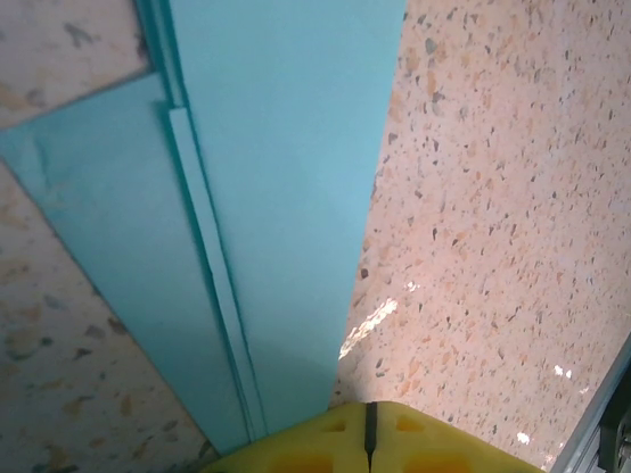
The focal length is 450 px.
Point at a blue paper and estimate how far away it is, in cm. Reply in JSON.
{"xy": [95, 164], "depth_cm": 4.9}
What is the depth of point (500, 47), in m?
0.100
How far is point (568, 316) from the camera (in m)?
0.178
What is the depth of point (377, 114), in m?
0.078
